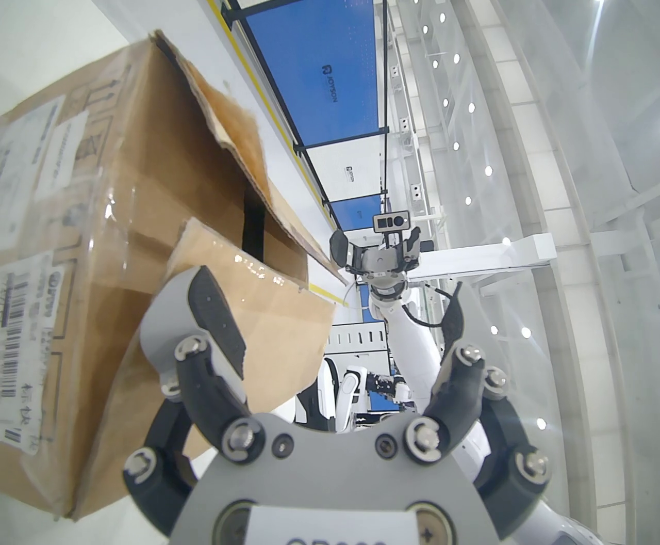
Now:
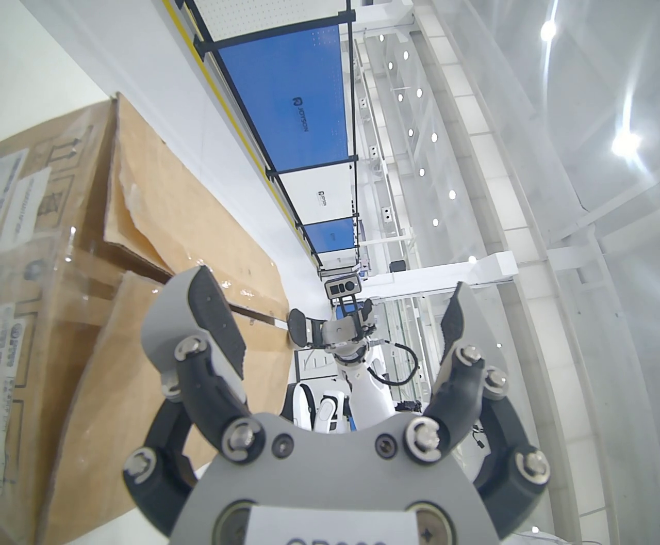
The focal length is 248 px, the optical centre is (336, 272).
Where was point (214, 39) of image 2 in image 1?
[242, 6]
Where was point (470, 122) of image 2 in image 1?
[512, 90]
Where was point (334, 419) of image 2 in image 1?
[356, 393]
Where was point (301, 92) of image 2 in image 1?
[331, 60]
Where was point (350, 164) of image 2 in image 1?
[380, 137]
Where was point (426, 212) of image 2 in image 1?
[459, 189]
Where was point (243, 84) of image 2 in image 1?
[271, 54]
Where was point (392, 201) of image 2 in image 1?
[422, 177]
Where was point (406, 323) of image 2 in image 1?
[430, 305]
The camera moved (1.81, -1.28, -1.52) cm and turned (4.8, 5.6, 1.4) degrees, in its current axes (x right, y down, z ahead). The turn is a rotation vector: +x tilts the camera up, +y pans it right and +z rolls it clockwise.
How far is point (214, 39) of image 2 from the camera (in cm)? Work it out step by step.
In image 1: (242, 6)
Lens distortion: too large to triangulate
Depth: about 169.4 cm
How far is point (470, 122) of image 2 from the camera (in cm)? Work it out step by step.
In image 1: (512, 90)
Lens distortion: too large to triangulate
Depth: about 505.6 cm
